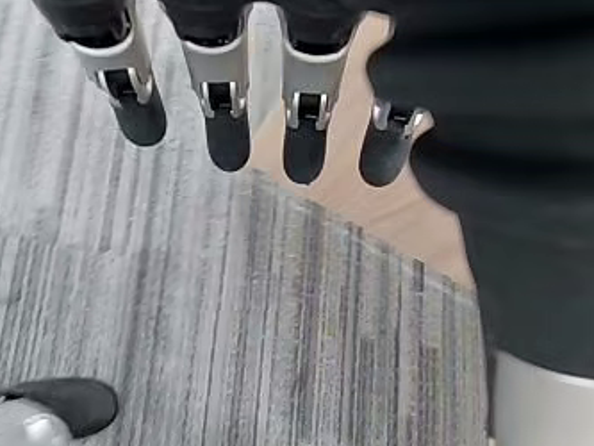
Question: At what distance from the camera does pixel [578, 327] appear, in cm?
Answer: Around 6.2 cm.

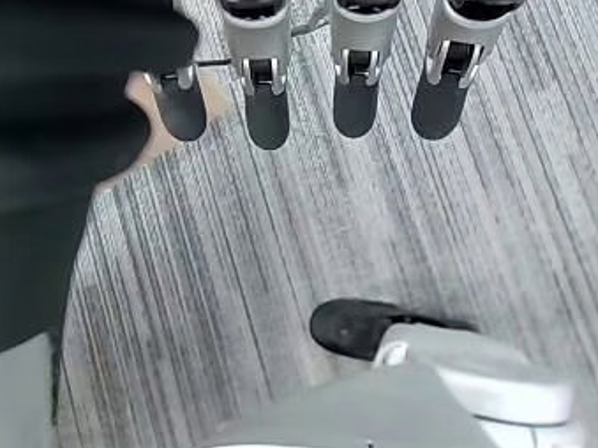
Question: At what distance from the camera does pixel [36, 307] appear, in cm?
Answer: Around 7.0 cm.

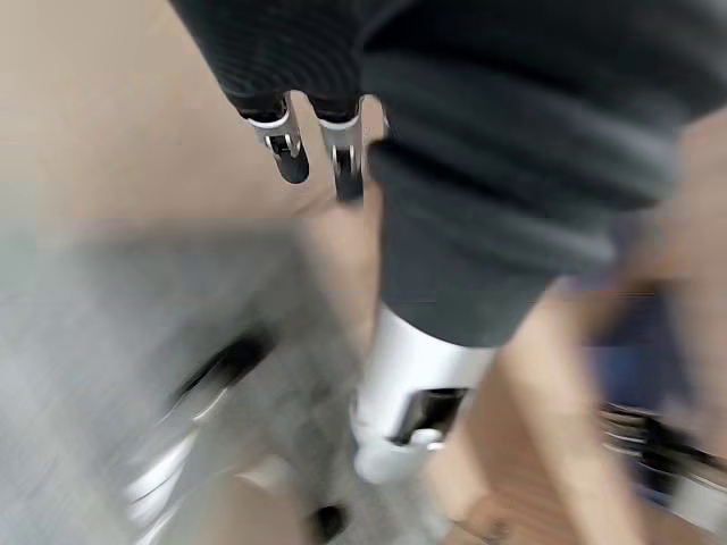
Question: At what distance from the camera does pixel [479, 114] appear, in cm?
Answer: Around 8.7 cm.

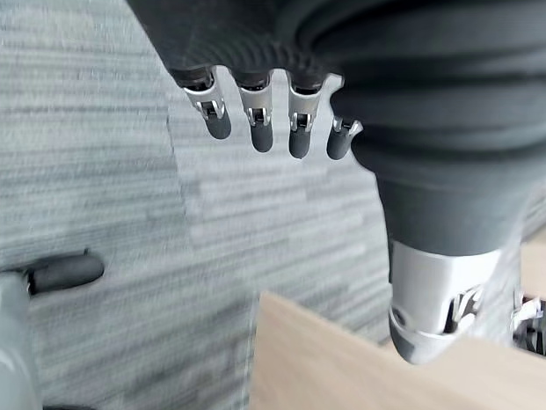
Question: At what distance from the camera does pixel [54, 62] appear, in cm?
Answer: Around 51.7 cm.

